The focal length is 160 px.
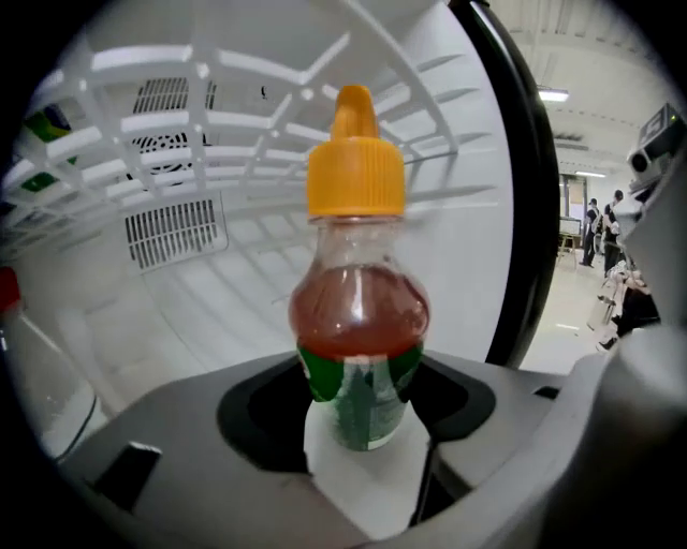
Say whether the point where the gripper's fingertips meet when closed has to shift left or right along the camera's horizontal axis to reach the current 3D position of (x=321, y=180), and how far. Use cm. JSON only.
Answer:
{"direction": "left", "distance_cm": 2.3}

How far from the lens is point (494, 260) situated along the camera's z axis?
10.0 cm

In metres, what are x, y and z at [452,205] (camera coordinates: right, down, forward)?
(0.073, -0.048, 0.107)

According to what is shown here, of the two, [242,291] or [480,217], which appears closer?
[480,217]

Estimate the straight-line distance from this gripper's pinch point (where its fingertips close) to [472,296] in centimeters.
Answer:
9.4

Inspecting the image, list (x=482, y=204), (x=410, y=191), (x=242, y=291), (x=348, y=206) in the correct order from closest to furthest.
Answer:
1. (x=348, y=206)
2. (x=482, y=204)
3. (x=410, y=191)
4. (x=242, y=291)

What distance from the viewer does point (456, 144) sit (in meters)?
0.089

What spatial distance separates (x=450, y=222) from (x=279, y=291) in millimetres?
189

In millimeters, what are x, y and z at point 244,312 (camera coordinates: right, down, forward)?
(-120, 47, 153)

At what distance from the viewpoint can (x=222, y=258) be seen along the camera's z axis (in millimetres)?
135

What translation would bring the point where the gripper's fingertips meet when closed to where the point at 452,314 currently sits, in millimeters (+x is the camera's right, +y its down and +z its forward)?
(79, -12, 21)

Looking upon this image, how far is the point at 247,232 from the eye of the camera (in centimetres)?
15.1

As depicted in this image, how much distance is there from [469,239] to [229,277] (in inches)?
8.63

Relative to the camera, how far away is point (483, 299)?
11.2 cm

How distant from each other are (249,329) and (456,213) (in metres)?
0.228

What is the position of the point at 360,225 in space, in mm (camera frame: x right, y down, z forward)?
(2, -19, 68)

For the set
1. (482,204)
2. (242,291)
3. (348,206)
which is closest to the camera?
(348,206)

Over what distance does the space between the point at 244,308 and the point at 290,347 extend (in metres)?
0.081

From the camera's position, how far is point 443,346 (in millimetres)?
144

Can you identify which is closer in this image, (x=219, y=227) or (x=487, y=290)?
(x=487, y=290)

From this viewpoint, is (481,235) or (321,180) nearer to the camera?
(321,180)

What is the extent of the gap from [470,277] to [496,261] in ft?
0.077

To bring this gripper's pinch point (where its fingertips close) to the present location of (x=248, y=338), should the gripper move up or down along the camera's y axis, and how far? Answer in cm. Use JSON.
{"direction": "down", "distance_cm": 2.5}

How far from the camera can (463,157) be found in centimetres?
9.0

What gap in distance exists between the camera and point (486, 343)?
118mm

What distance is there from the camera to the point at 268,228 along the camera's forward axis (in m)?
0.168

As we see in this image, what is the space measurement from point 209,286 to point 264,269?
60 mm
